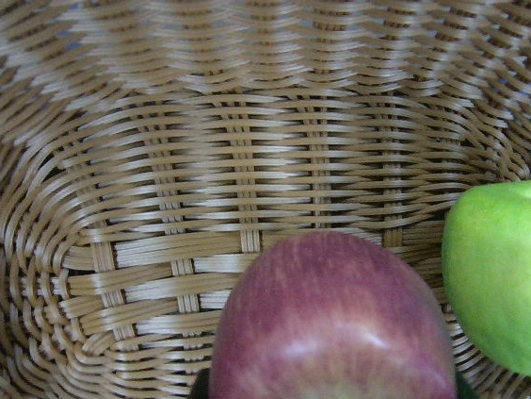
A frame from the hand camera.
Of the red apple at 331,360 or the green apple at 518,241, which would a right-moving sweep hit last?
the green apple
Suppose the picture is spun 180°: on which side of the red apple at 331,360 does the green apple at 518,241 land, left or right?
left
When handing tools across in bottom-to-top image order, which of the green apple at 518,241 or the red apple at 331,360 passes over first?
the red apple
